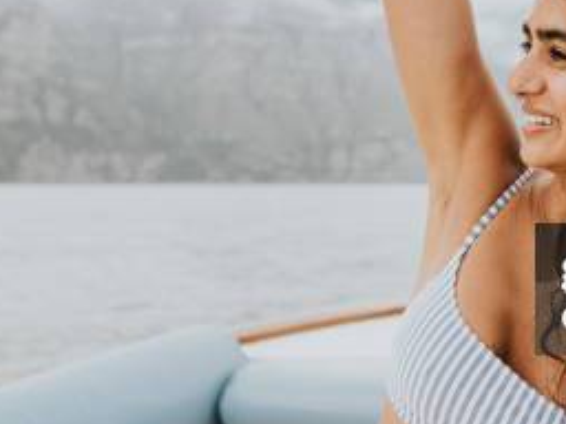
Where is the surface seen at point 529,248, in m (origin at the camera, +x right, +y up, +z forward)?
(0.32, -0.05, 1.29)

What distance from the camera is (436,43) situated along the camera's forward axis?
1.34 m

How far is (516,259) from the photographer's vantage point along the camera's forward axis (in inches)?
50.3

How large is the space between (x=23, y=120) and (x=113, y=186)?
6.83 feet

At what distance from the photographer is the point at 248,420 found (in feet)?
10.4

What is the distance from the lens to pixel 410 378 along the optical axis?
124 cm

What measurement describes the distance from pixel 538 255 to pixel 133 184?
17701 millimetres

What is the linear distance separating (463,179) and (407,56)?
19 cm

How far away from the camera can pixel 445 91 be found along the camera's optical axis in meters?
1.36

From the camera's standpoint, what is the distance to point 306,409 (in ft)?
10.1

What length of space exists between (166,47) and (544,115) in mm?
19998

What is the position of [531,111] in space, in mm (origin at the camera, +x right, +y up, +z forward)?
(311, 125, 1224)

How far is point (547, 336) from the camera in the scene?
122 centimetres

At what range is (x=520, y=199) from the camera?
132cm

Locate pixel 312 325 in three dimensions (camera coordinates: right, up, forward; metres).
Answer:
(0.12, -0.45, 4.06)

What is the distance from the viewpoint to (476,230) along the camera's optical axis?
1.29m
